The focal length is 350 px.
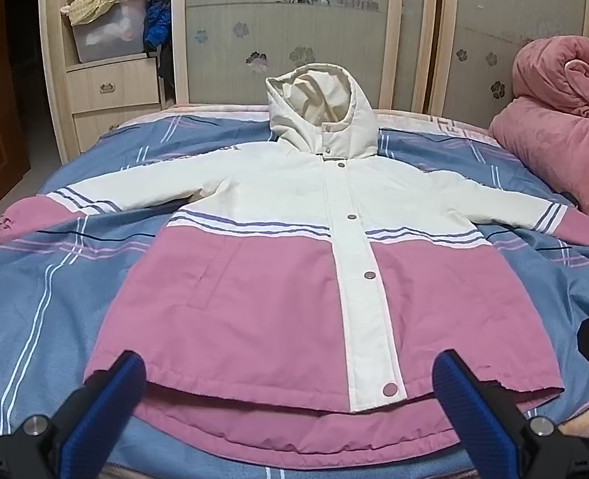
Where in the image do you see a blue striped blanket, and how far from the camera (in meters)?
(3, 301), 0.363 meters

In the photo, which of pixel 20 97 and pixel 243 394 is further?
pixel 20 97

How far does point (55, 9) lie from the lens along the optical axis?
93.9 cm

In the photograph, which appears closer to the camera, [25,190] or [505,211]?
[505,211]

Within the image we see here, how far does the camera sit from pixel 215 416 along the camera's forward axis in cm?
28.9

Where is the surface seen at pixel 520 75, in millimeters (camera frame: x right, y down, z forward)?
(802, -589, 950)

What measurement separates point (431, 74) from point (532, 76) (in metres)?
0.449

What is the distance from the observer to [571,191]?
2.372 feet

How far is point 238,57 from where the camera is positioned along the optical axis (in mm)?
1143

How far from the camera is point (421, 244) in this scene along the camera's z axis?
507mm

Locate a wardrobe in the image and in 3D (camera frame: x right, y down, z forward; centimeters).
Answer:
[287,5], at (-2.0, -82.9, 103.6)

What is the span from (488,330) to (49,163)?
2.651m

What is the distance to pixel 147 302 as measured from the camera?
0.353m

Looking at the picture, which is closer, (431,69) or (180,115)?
(180,115)

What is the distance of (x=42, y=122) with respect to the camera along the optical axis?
243.5 cm

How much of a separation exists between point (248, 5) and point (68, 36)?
2.616 feet

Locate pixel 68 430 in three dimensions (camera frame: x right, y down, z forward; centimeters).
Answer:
(-5.6, 4.7, 6.3)

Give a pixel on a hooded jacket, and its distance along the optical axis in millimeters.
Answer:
[316,256], 467 millimeters

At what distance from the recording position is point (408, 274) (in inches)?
17.34

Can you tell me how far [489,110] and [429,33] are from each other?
426 millimetres
